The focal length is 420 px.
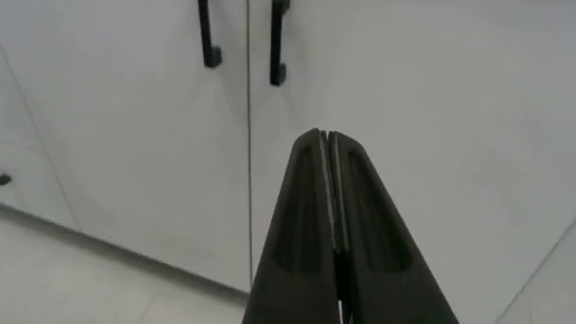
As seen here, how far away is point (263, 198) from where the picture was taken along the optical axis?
1.994 feet

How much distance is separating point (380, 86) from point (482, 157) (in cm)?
13.6

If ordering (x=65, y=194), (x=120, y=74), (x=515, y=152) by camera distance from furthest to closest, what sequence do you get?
(x=65, y=194) → (x=120, y=74) → (x=515, y=152)

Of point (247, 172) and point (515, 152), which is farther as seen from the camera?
point (247, 172)

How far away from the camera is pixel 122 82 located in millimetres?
562

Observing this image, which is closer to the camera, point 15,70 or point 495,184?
point 495,184

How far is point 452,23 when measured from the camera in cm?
37.0

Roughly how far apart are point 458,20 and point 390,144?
0.513ft

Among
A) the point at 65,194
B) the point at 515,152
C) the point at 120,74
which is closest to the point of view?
the point at 515,152

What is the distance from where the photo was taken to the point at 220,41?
18.34 inches

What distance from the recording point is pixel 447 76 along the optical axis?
15.83 inches

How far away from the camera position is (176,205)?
2.286 feet

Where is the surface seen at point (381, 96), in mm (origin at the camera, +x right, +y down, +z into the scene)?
(100, -70, 441)

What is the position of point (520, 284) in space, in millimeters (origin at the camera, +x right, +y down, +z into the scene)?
(304, 159, 537)

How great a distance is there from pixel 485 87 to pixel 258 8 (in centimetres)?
23.9

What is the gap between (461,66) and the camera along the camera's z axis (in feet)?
1.284

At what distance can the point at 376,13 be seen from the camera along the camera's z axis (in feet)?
1.272

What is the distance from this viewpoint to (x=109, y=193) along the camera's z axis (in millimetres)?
749

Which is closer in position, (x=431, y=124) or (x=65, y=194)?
(x=431, y=124)

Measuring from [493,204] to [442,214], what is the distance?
0.197 feet

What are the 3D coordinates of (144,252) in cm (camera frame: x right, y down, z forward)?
(-28.5, 18.0, 83.7)

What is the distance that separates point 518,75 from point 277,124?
26.5cm

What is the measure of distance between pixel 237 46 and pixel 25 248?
819 mm
